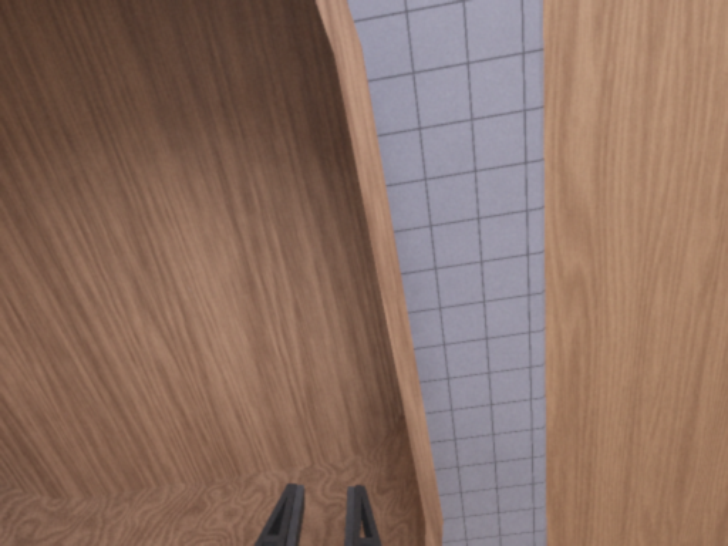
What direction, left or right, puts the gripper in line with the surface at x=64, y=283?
My answer: left.

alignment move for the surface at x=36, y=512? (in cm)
Adjust 15.1 cm to the left and 9.0 cm down.

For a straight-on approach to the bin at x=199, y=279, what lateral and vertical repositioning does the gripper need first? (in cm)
About 5.6 cm to the left and 3.3 cm up.

